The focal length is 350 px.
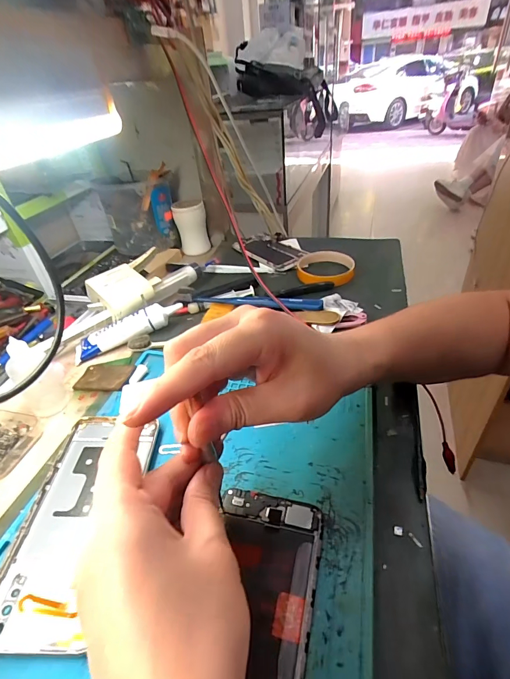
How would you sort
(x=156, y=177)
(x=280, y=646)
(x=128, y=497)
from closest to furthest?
(x=128, y=497)
(x=280, y=646)
(x=156, y=177)

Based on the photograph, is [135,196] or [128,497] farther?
[135,196]

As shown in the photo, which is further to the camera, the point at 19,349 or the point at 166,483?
the point at 19,349

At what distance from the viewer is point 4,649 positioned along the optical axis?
19.7cm

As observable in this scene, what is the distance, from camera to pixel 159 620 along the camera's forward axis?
0.125m

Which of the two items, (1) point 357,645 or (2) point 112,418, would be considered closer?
(1) point 357,645

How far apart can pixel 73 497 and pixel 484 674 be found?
0.448 metres

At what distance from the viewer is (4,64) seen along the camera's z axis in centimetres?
37.8

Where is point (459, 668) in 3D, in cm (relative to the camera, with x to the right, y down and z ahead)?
(21.5, 34.7, 37.1)

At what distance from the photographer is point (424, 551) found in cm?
22.0

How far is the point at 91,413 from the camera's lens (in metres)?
0.335

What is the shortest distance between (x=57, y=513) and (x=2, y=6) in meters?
0.461

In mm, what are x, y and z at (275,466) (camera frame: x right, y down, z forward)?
(16, 100, 277)

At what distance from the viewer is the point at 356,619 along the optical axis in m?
0.196

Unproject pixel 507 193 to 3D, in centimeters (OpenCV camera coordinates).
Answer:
(59.8, -34.6, 83.4)

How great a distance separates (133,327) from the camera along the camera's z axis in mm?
421

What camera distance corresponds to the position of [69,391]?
36.5 centimetres

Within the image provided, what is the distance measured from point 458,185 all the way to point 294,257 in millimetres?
2470

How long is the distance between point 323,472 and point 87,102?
467 mm

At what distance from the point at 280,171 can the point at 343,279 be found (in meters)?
0.795

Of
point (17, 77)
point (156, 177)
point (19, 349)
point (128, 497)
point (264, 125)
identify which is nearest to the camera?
point (128, 497)

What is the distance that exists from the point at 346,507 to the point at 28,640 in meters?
0.203

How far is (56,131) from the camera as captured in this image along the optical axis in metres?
0.447
